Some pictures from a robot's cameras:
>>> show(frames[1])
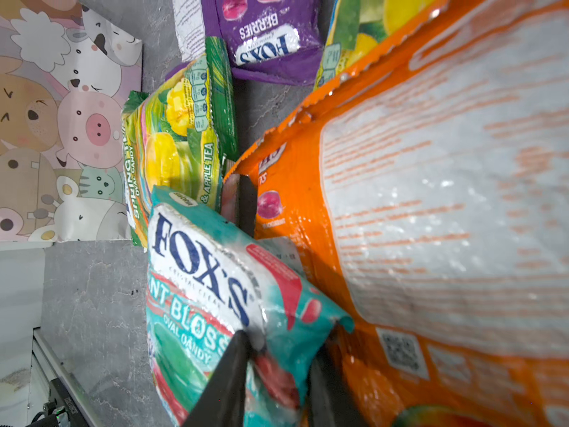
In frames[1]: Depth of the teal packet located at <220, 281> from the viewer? The teal packet located at <220, 281> sits about 0.092 metres away.
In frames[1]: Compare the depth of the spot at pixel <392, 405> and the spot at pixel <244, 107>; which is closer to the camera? The spot at pixel <392, 405> is closer.
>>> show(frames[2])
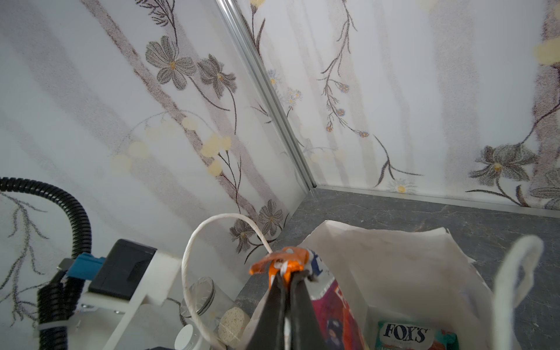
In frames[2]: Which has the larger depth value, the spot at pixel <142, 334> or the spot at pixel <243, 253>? Looks like the spot at pixel <243, 253>.
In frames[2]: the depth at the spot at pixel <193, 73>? It's roughly 0.473 metres from the lens.
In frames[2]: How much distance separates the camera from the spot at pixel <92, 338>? Looks like 0.116 metres.
